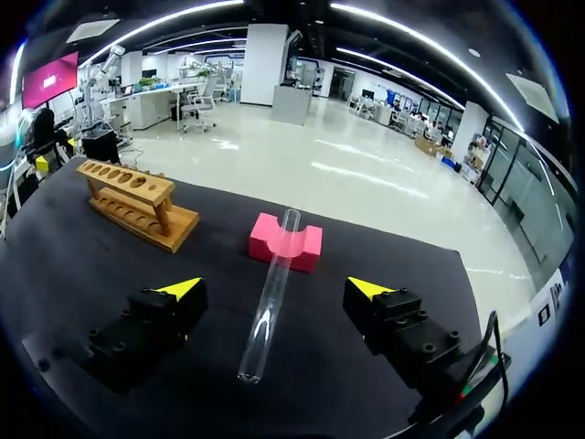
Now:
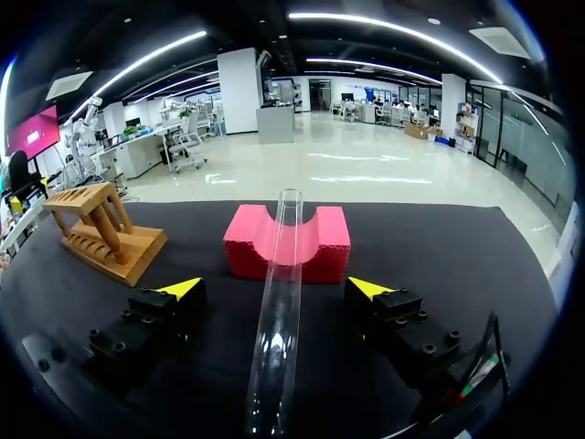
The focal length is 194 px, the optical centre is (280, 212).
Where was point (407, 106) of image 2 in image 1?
[424, 119]
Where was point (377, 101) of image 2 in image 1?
[395, 105]
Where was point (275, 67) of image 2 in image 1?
[304, 47]
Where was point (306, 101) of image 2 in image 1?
[326, 87]
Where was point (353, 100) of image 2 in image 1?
[372, 98]
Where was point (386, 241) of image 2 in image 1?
[348, 254]
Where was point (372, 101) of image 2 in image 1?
[391, 104]
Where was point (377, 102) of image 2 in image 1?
[395, 107]
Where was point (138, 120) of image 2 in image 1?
[155, 71]
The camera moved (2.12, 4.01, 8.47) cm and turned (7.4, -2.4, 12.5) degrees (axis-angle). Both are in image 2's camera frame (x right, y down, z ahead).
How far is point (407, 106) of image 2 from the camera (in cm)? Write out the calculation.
Same point in image 1: (424, 119)
Lens distortion: too large to triangulate
Depth: about 460.1 cm
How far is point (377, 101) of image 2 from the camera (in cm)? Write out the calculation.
Same point in image 1: (395, 105)
Lens distortion: too large to triangulate
Depth: about 487.6 cm
